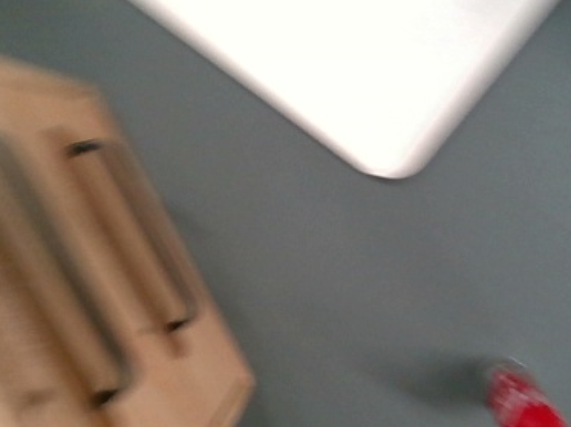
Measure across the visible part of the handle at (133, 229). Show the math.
Real size ≈ 16.9 cm
Endpoints: (88, 139), (182, 326)
Size in pixels = √((182 - 88)² + (326 - 139)²) = 209 px
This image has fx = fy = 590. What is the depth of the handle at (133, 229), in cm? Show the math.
Depth = focal length · real size / size in pixels = 590 · 16.9 / 209 = 47.7 cm
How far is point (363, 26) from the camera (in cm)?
55.4
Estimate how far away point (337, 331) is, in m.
0.603
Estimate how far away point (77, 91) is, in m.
0.549
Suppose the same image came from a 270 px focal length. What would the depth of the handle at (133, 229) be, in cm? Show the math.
Depth = focal length · real size / size in pixels = 270 · 16.9 / 209 = 21.8 cm
